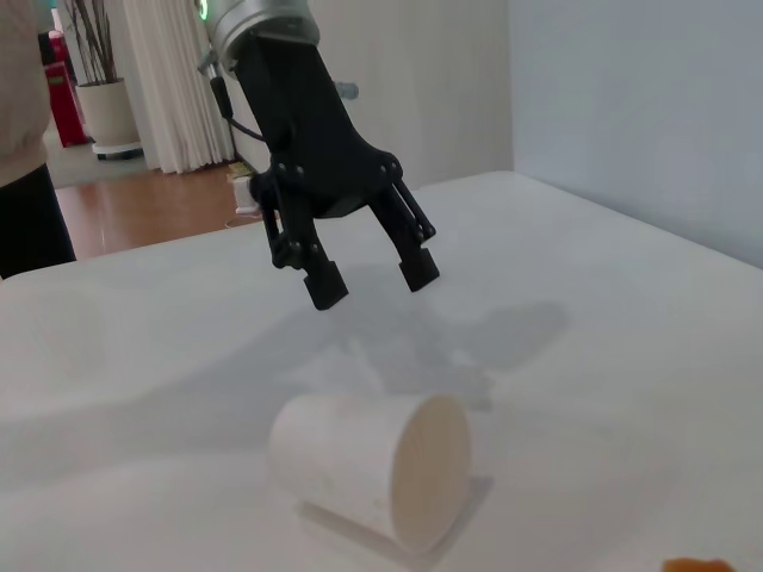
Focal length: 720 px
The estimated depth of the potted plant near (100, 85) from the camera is 3.7 metres.
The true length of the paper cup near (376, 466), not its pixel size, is 0.1 metres.
